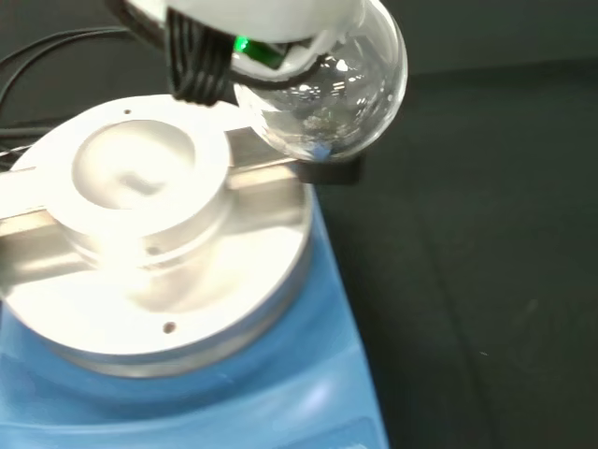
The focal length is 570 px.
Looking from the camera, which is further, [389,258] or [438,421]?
[389,258]

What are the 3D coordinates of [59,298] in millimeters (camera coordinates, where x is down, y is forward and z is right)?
(30, 233, -98)

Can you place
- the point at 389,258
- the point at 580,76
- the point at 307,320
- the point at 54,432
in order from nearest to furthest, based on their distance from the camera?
the point at 54,432 < the point at 307,320 < the point at 389,258 < the point at 580,76

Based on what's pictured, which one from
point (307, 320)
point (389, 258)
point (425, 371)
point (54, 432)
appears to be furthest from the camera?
point (389, 258)

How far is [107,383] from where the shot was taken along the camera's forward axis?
246 millimetres

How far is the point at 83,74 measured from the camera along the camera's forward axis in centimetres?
47.1

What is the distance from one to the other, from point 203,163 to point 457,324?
0.564ft

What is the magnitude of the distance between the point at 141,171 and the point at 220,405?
4.19 inches

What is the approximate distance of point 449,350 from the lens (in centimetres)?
31.2

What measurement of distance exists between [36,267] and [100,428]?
0.07 metres

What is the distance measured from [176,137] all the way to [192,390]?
0.11m

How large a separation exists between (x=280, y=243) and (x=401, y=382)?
4.36 inches

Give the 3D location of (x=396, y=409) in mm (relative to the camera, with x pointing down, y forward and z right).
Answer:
(95, 295, 49)

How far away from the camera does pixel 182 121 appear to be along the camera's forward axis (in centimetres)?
25.3

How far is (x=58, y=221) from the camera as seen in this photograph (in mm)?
228

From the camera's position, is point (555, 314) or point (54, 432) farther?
point (555, 314)

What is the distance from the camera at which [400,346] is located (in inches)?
12.31

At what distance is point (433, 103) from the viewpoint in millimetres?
432

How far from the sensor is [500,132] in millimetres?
411

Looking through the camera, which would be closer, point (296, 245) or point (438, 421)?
point (296, 245)

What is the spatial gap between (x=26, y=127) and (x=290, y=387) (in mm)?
316

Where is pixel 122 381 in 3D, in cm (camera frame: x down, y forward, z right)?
(6.7, 24.7, -7.7)

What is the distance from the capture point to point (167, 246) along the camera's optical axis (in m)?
0.23
